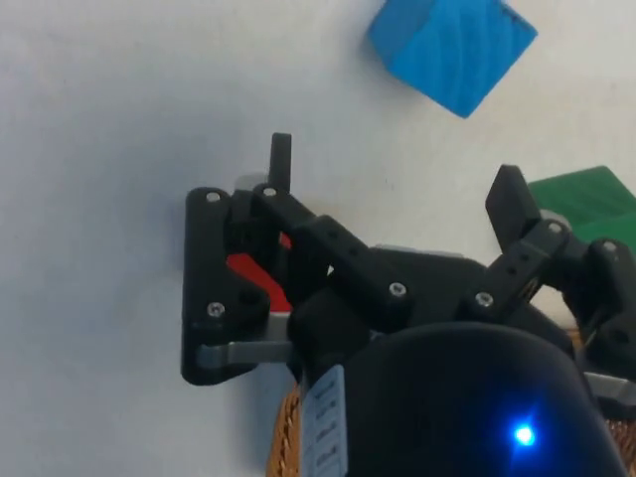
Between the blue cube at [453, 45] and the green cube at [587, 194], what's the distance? The distance is about 15.0cm.
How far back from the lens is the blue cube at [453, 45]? Close to 25.6cm.
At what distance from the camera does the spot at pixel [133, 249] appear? 37.2cm, roughly.
